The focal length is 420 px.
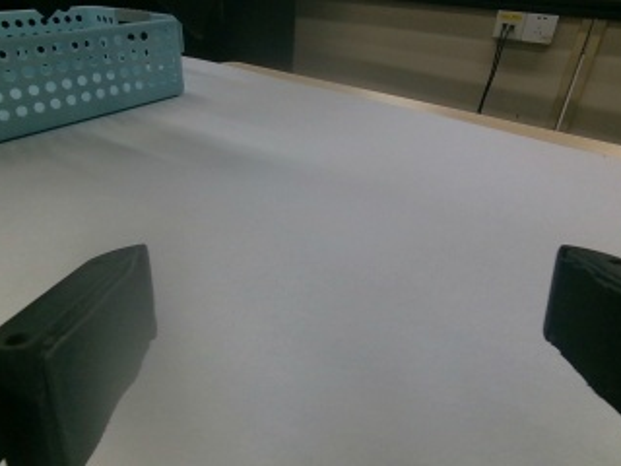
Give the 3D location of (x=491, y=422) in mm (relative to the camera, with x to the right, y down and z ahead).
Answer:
(71, 74, 164)

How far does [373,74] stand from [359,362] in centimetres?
158.0

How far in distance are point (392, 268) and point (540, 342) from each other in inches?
3.20

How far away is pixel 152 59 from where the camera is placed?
0.45 meters

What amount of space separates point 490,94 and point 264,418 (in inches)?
58.97

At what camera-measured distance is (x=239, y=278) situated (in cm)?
23.2

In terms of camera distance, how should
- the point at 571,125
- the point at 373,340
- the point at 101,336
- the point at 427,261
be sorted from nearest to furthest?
the point at 101,336
the point at 373,340
the point at 427,261
the point at 571,125

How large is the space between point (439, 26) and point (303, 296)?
145.0cm

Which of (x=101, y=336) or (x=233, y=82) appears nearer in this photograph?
(x=101, y=336)

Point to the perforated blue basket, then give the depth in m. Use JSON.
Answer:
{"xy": [20, 80], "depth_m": 0.365}

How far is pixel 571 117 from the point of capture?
52.18 inches

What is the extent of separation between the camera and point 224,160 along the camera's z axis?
0.35 meters

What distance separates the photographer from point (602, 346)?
77 millimetres

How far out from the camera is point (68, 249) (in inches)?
9.93

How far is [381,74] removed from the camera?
1.59 meters

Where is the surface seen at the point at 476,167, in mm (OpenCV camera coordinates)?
(137, -54, 348)

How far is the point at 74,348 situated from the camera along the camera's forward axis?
62 mm

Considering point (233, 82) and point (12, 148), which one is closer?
point (12, 148)
